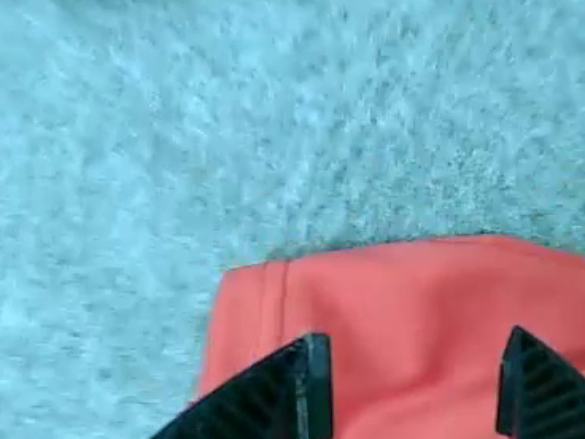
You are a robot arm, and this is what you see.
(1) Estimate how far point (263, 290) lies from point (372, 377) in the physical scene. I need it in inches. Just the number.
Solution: 1.6
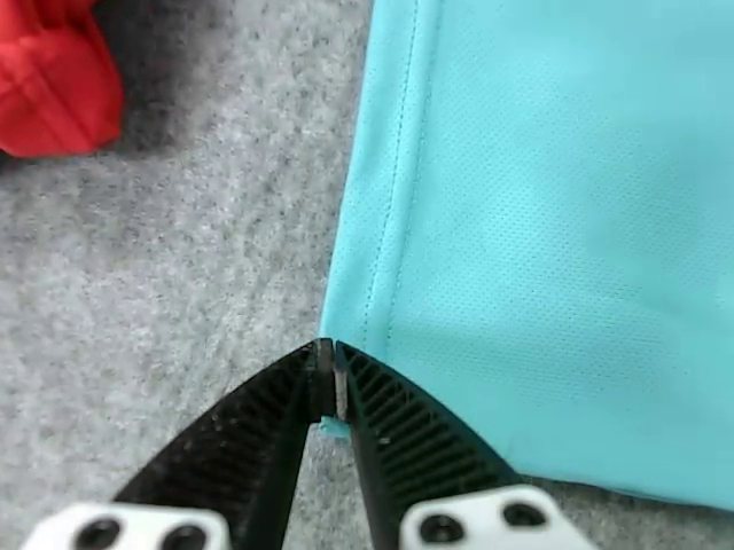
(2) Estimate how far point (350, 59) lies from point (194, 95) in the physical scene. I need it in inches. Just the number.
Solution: 1.8
